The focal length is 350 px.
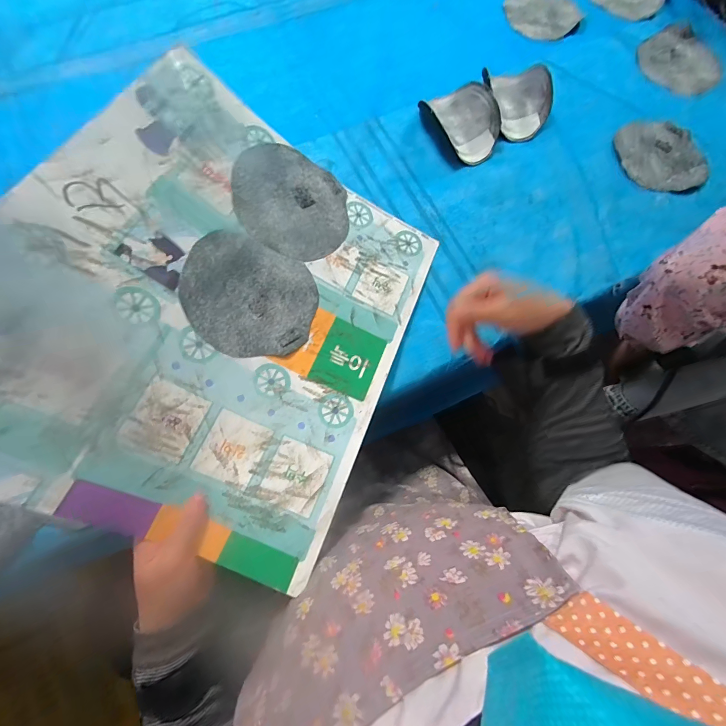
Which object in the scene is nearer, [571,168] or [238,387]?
[238,387]

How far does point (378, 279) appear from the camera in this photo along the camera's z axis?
47.0cm

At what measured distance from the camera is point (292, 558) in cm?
34.4

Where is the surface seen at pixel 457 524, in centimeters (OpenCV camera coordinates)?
(8.2, 14.1, 30.7)

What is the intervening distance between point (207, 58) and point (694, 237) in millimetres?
739

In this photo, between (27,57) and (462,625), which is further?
(27,57)

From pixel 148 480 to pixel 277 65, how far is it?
2.215 feet

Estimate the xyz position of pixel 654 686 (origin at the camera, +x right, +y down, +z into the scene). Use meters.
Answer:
(0.135, 0.151, 0.163)

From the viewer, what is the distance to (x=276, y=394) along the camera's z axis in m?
0.397

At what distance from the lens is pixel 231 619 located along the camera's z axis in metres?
0.339

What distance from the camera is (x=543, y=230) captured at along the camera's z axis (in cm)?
52.7

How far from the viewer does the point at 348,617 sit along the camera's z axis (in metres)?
0.263

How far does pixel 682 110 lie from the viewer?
58.9cm

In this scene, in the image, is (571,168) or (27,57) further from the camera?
(27,57)

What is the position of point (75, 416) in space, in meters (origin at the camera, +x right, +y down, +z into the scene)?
(-0.243, 0.046, 0.299)

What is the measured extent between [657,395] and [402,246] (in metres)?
0.365

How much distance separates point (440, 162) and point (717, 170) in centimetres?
44.7

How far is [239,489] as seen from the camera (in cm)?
36.1

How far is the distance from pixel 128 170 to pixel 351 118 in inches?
14.67

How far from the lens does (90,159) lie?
332 mm

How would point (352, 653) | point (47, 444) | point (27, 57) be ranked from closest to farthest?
point (352, 653) → point (47, 444) → point (27, 57)

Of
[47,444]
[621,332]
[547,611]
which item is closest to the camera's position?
[547,611]

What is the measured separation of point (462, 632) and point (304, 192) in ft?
1.565
